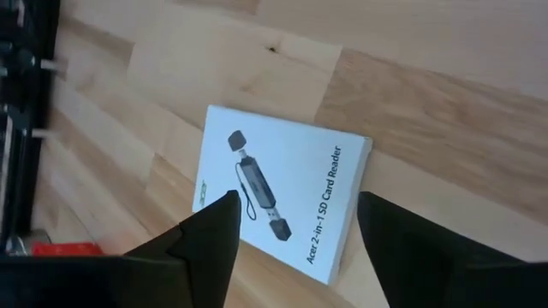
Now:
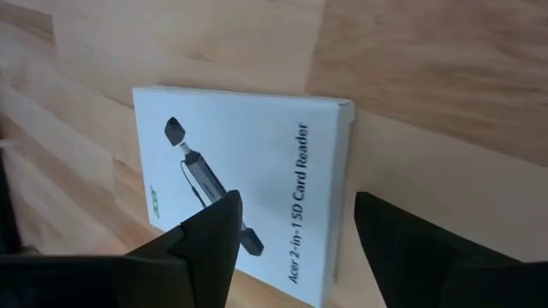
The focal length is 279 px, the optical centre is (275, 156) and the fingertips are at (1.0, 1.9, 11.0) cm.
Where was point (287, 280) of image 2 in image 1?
[305, 260]
